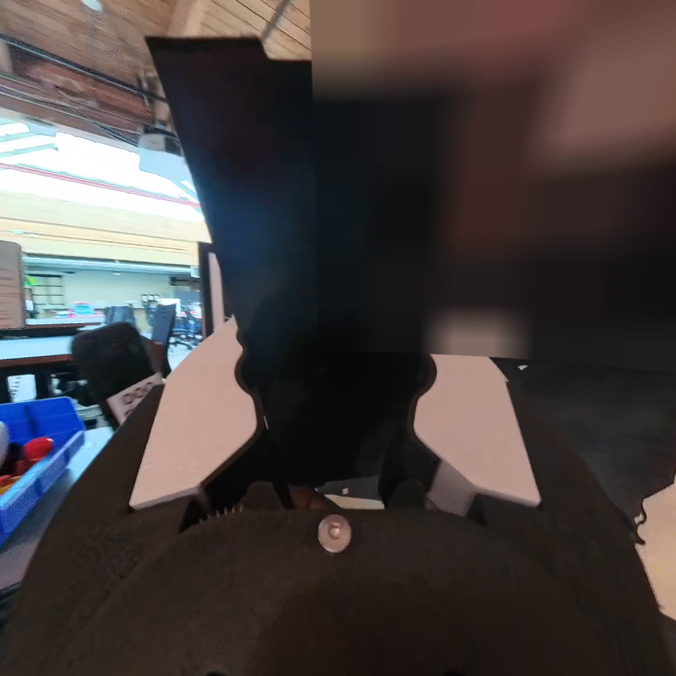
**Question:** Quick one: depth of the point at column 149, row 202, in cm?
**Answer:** About 495.4 cm.

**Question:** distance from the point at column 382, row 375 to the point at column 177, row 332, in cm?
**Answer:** About 519.8 cm.

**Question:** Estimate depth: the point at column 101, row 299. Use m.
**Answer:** About 4.748 m.

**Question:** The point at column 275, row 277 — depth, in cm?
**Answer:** About 8.6 cm.

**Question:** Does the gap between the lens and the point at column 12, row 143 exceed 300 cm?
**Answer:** Yes.

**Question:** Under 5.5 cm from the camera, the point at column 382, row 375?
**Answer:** No.

